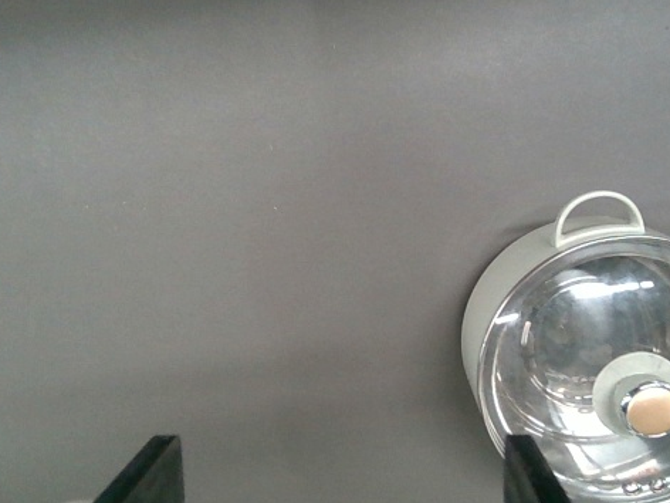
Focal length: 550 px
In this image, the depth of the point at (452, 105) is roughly 54.4 cm.
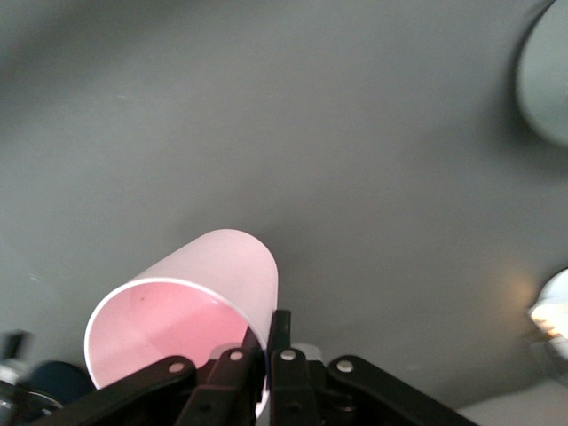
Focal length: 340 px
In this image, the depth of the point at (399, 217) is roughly 62.4 cm.
